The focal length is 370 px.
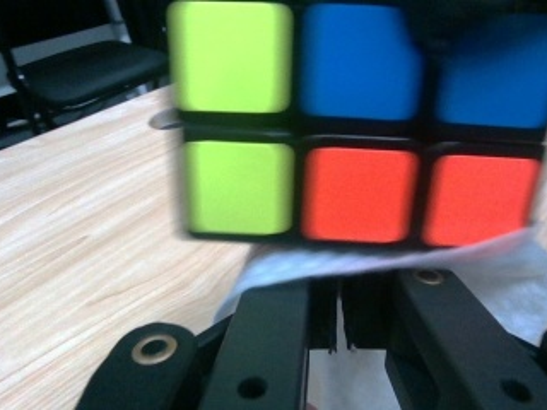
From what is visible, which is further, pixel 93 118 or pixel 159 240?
pixel 93 118

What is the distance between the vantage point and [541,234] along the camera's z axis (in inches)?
8.62

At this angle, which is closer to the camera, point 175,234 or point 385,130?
point 385,130

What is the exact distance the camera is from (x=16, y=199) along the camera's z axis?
0.31 metres

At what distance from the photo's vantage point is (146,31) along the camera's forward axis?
1694 millimetres

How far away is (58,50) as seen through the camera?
151.3cm

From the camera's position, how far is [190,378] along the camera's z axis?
67mm

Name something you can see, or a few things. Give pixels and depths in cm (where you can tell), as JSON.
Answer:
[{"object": "white wipe", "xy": [465, 263]}, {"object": "cube", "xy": [363, 128], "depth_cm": 4.5}]

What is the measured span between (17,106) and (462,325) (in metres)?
2.11

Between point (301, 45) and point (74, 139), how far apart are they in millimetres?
395

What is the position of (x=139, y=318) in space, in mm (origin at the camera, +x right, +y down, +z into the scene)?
(-72, 62, 205)

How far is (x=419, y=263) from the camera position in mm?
87

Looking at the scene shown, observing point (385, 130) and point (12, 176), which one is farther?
point (12, 176)

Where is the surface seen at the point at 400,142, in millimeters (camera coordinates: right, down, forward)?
(16, -8, 45)

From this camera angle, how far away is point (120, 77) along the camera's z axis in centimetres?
103.8

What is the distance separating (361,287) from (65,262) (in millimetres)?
219

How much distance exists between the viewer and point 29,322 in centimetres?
21.2

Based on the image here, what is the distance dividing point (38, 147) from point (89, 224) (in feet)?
0.51
